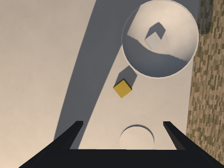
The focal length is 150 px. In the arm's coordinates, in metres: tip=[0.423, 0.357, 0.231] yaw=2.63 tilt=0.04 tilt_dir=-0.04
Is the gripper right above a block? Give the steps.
Block: at (123, 88)
Where the gripper would land: (126, 87)
Offset right in the picture ~ -0.007 m
Offset up in the picture ~ -0.002 m
Picture right, in the arm's axes = (cos(yaw), sin(yaw)) = (cos(2.63), sin(2.63)) = (-0.872, 0.490)
Picture up, in the arm's axes = (-sin(yaw), cos(yaw)) = (-0.490, -0.872)
Move = offset right * picture right + offset up * picture up = -0.007 * (-0.872, 0.490) + (-0.002) * (-0.490, -0.872) = (0.007, -0.002) m
New position = tip + move = (0.423, 0.357) + (0.007, -0.002) = (0.430, 0.355) m
Distance to move = sqrt(0.007**2 + (-0.002)**2) = 0.007 m
Lined up (within 0.02 m)? 0.007 < 0.02, so yes
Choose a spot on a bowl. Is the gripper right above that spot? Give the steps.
Bowl: at (171, 33)
Where the gripper would land: (126, 87)
Offset right in the picture ~ 0.103 m
Offset up in the picture ~ 0.122 m
Picture right, in the arm's axes = (cos(yaw), sin(yaw)) = (cos(2.63), sin(2.63)) = (-0.872, 0.490)
Picture up, in the arm's axes = (-sin(yaw), cos(yaw)) = (-0.490, -0.872)
Move = offset right * picture right + offset up * picture up = 0.103 * (-0.872, 0.490) + 0.122 * (-0.490, -0.872) = (-0.150, -0.056) m
New position = tip + move = (0.423, 0.357) + (-0.150, -0.056) = (0.273, 0.301) m
Distance to move = sqrt((-0.150)**2 + (-0.056)**2) = 0.160 m
Lined up (within 0.02 m)? 0.160 >= 0.02, so no
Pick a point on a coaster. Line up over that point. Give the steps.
Coaster: at (136, 138)
Where the gripper would land: (126, 87)
Offset right in the picture ~ 0.027 m
Offset up in the picture ~ -0.143 m
Picture right, in the arm's axes = (cos(yaw), sin(yaw)) = (cos(2.63), sin(2.63)) = (-0.872, 0.490)
Picture up, in the arm's axes = (-sin(yaw), cos(yaw)) = (-0.490, -0.872)
Move = offset right * picture right + offset up * picture up = 0.027 * (-0.872, 0.490) + (-0.143) * (-0.490, -0.872) = (0.047, 0.138) m
New position = tip + move = (0.423, 0.357) + (0.047, 0.138) = (0.470, 0.495) m
Distance to move = sqrt(0.047**2 + 0.138**2) = 0.146 m
Already lined up (within 0.02 m)? 0.146 >= 0.02, so no
